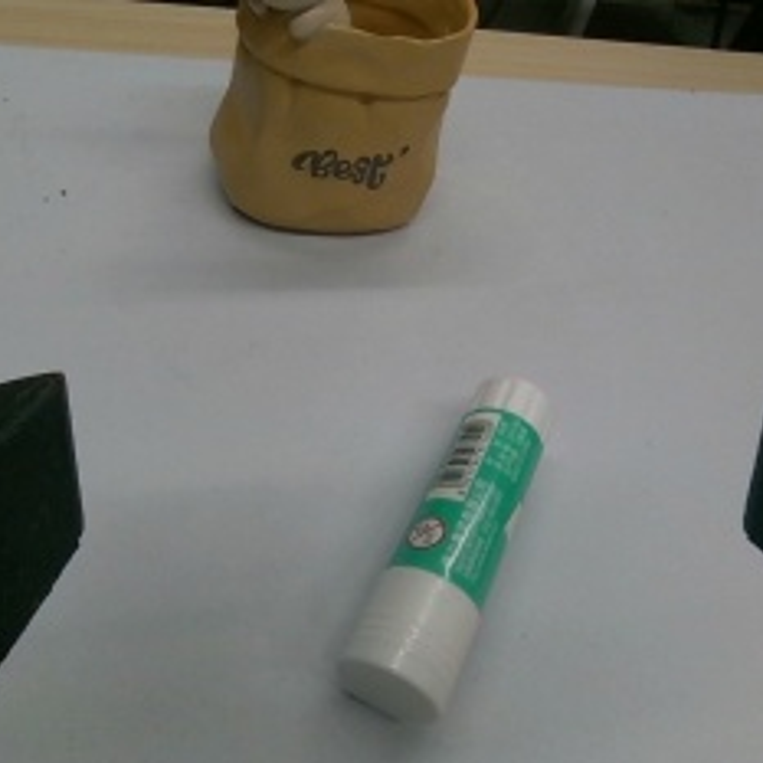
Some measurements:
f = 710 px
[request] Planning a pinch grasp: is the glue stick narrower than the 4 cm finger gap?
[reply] yep
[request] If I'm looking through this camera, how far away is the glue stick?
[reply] 15.5 cm
